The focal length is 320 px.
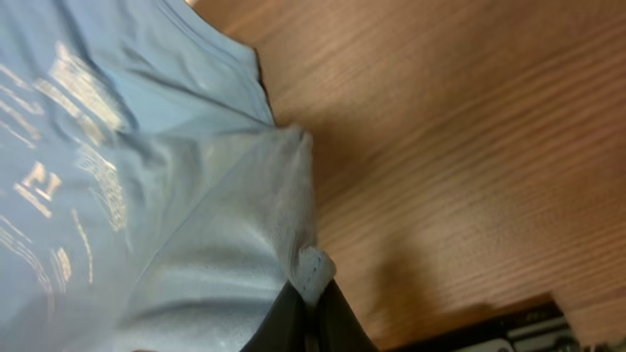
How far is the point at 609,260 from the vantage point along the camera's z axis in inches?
10.56

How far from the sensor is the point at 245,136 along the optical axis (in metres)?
0.303

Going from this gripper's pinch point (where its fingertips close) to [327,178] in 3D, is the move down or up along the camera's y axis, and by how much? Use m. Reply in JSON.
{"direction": "up", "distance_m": 0.031}

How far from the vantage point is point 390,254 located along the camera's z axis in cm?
30.9

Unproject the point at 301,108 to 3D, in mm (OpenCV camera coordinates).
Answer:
(-8, -60, 285)

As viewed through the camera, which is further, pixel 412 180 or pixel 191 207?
pixel 191 207

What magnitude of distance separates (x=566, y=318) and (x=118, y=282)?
491 millimetres

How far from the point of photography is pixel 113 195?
0.359m

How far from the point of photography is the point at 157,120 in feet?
1.045

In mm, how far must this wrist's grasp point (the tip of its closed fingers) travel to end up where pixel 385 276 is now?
245

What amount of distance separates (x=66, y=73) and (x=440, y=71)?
364mm

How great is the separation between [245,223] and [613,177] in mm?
302

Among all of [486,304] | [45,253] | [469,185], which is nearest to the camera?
[469,185]

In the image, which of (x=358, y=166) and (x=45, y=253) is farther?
(x=45, y=253)

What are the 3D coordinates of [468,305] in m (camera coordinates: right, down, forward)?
(0.154, 0.128, 0.308)

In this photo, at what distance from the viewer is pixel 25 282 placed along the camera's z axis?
441 millimetres

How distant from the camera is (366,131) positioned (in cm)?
27.9

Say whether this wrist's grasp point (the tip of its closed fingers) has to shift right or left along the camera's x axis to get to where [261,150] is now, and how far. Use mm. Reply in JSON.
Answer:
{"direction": "left", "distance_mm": 45}

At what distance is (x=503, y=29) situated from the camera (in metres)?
0.235

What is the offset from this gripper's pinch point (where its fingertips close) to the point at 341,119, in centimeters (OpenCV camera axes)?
(2.8, -8.3, 18.6)

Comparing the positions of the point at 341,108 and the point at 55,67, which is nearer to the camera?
the point at 341,108

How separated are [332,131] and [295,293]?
0.220m

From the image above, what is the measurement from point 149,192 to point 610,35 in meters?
0.425

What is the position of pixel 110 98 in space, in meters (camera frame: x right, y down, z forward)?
(-0.205, -0.078, 0.322)

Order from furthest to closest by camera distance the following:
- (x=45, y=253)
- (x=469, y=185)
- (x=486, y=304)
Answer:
1. (x=45, y=253)
2. (x=486, y=304)
3. (x=469, y=185)

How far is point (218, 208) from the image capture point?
30.3 cm

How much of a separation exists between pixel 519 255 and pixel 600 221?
0.216 feet
